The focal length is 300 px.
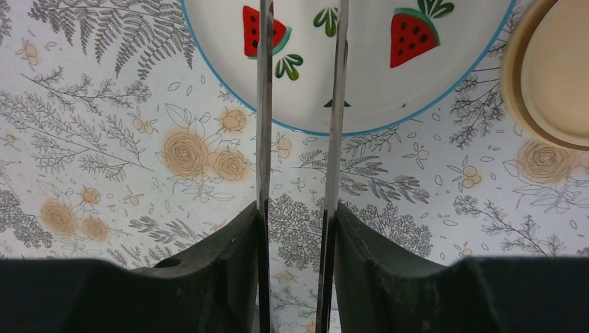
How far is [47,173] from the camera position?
11.69 inches

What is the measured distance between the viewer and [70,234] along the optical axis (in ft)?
1.047

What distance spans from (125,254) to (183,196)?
0.106 m

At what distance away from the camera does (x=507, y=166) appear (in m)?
0.219

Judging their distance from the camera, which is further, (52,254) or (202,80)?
(52,254)

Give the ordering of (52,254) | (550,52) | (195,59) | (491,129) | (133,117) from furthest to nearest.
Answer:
(52,254) → (133,117) → (195,59) → (491,129) → (550,52)

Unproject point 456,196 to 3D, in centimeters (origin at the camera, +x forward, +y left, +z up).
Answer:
(23.3, -12.6, -2.4)

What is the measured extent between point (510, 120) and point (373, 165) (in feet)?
0.325

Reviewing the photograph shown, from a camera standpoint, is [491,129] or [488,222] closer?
[491,129]

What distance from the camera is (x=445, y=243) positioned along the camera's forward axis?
9.76 inches

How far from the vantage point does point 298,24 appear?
0.205 meters

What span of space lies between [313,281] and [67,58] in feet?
0.945

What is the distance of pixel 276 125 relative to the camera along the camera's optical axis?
0.787ft

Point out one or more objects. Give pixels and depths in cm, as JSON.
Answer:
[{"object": "beige round disc", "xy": [552, 69], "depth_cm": 18.4}, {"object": "white plate", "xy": [362, 96], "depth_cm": 21.1}]

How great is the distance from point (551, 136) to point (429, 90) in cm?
8.4

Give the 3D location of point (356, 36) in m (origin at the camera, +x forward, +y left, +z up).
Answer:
(0.201, -0.041, 0.086)

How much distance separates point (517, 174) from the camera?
0.220 meters

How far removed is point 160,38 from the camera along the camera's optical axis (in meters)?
0.233
